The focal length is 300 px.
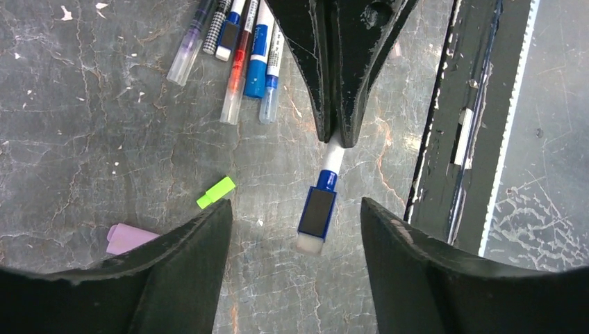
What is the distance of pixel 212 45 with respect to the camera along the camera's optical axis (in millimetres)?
255

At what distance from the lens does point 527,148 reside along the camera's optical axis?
1.301 ft

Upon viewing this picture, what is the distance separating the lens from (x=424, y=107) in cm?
34.1

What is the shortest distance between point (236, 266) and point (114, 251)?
3.95 inches

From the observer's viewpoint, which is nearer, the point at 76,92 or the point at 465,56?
the point at 76,92

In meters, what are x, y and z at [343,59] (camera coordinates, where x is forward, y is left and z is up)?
(0.104, -0.015, 0.038)

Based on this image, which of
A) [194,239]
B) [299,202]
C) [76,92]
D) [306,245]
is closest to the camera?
[194,239]

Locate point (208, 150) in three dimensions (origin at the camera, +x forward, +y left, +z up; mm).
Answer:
(265, 81, 15)

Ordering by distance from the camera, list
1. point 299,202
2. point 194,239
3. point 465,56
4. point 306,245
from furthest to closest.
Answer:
point 465,56, point 299,202, point 306,245, point 194,239

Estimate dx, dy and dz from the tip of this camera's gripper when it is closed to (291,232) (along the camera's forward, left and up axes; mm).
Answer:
(145, 6, -44)

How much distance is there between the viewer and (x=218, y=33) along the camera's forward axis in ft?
0.84

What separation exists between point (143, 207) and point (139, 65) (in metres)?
0.12

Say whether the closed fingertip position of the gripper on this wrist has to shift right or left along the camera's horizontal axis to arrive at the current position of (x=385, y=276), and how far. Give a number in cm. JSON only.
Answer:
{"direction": "right", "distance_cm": 3.3}

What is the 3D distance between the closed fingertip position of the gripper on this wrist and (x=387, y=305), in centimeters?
6.3

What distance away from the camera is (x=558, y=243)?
16.73 inches

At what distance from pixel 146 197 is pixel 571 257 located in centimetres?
56.8

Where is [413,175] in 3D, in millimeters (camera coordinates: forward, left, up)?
(341, -130, -9)

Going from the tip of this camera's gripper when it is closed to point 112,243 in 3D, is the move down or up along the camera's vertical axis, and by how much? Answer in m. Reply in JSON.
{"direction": "down", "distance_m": 0.039}

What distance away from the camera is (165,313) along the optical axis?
7.5cm

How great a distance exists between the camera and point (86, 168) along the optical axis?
235 millimetres

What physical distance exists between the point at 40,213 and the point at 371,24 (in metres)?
0.27

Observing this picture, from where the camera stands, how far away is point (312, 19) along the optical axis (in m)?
0.10

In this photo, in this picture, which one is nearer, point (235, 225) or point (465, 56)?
point (235, 225)

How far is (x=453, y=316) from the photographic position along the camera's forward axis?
6.0 centimetres

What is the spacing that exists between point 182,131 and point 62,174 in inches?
3.71

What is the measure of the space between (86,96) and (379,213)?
0.24 metres

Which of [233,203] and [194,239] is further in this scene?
[233,203]
